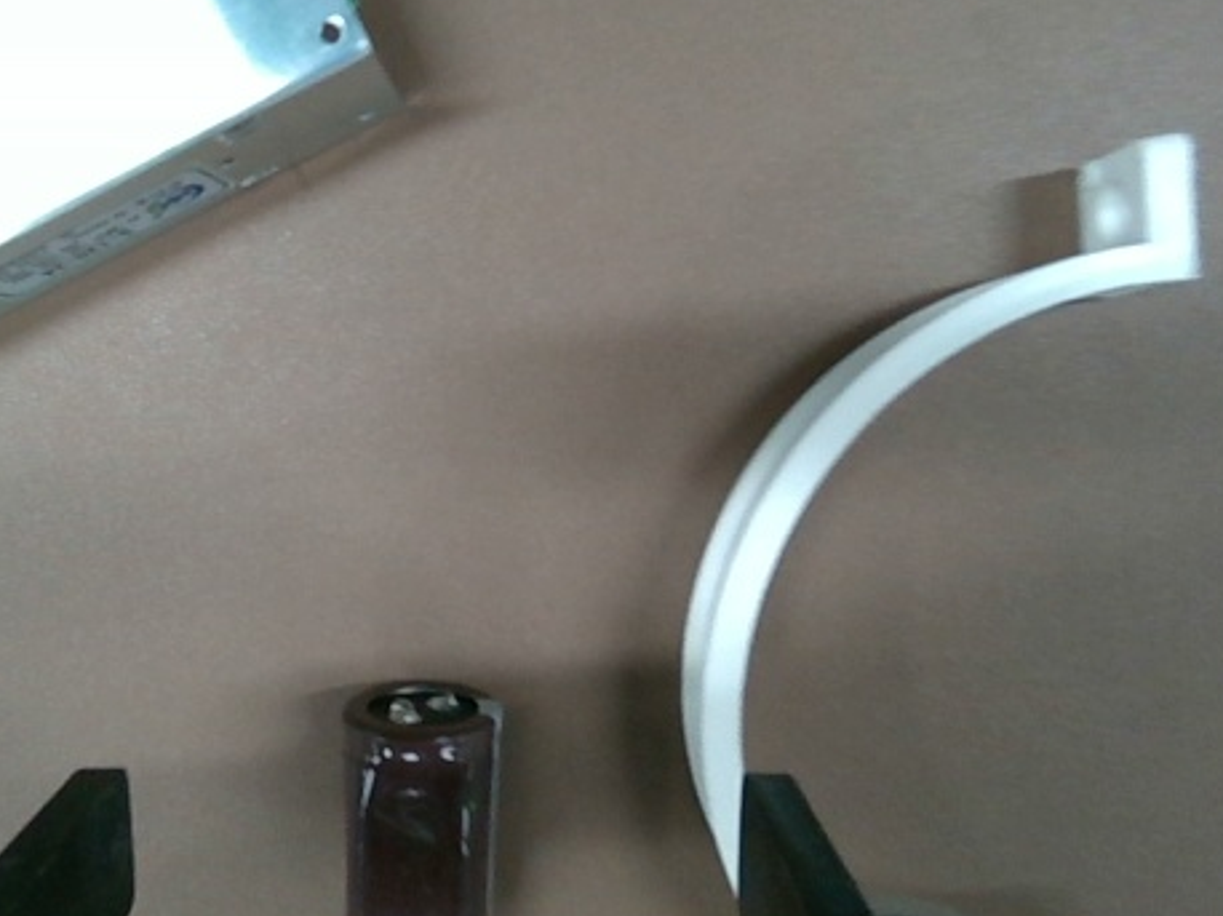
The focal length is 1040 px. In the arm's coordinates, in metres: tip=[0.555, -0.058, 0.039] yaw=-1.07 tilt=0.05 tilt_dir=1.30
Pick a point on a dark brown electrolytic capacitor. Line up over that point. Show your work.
Dark brown electrolytic capacitor: at (423, 735)
Where the gripper would land: (447, 776)
Error right in the picture ~ -0.005 m
Error up in the picture ~ 0.008 m
Picture right, in the arm's axes = (cos(yaw), sin(yaw)) = (cos(-1.07), sin(-1.07)) = (0.480, -0.877)
Picture up, in the arm's axes = (-sin(yaw), cos(yaw)) = (0.877, 0.480)
Move = error right * picture right + error up * picture up = -0.005 * (0.480, -0.877) + 0.008 * (0.877, 0.480) = (0.005, 0.008) m
Target = tip + move = (0.555, -0.058) + (0.005, 0.008) = (0.560, -0.050) m
Distance to move = sqrt(0.005**2 + 0.008**2) = 0.009 m
Lined up before the move (within 0.02 m)? 0.009 < 0.02, so yes
